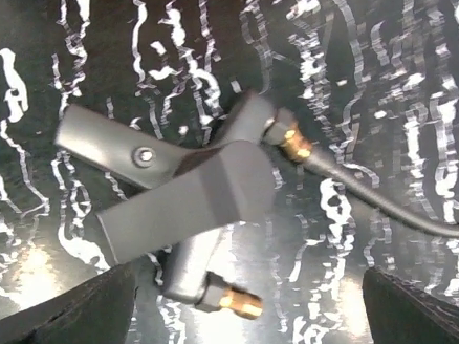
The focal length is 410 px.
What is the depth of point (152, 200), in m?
0.212
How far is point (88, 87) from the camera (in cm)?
30.9
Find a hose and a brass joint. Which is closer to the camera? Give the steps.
Hose: pixel (319, 162), depth ~ 35.7 cm
Brass joint: pixel (246, 304), depth ~ 32.0 cm
Depths: 32.0 < 35.7
Closer: brass joint
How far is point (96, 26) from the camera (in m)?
0.311
